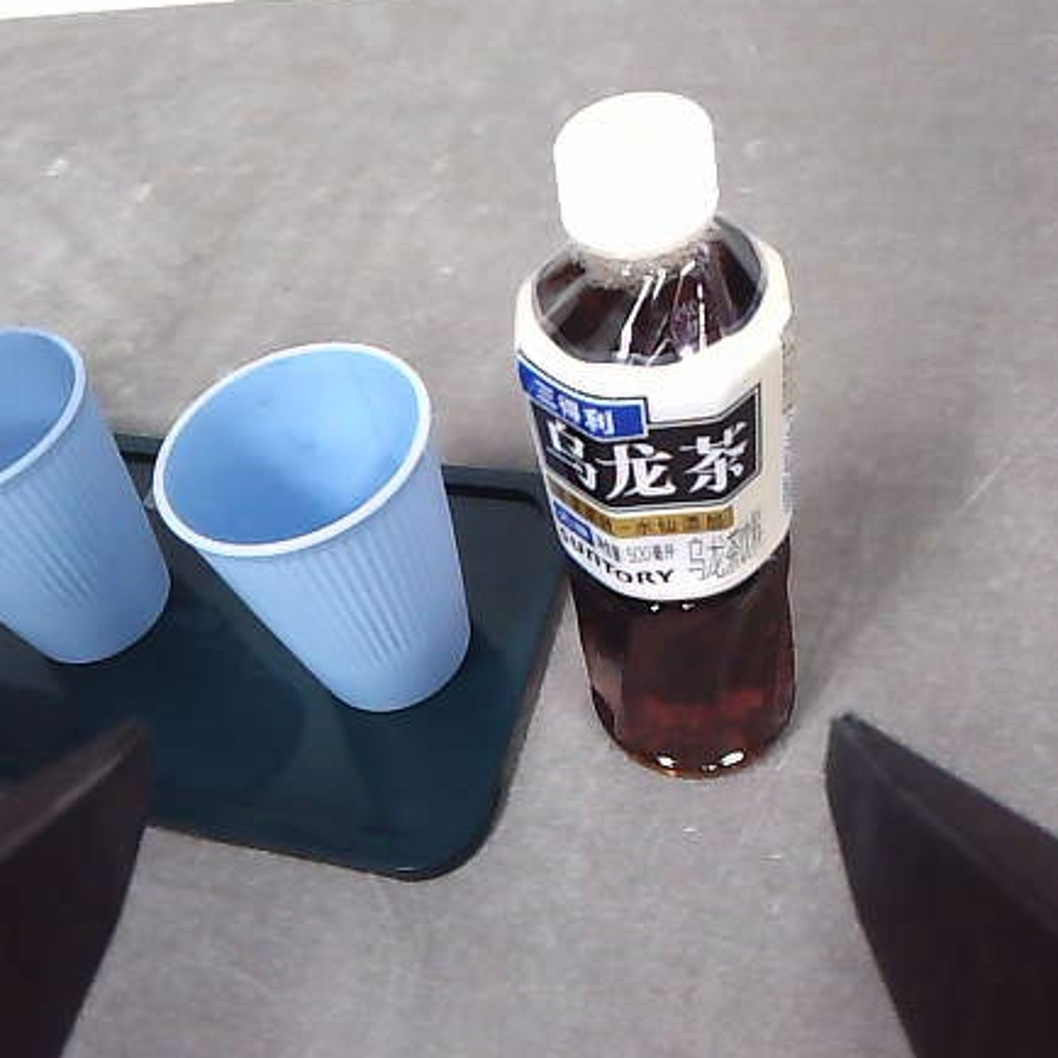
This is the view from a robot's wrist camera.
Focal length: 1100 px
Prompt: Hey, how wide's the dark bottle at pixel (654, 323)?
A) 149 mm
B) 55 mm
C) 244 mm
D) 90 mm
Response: B)

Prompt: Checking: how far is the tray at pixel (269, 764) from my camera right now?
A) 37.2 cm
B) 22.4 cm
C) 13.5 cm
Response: A)

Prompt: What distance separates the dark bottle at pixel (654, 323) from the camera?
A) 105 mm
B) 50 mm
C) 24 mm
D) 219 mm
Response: D)

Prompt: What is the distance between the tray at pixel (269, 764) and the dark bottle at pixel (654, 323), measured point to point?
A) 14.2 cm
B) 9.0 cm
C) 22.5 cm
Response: C)

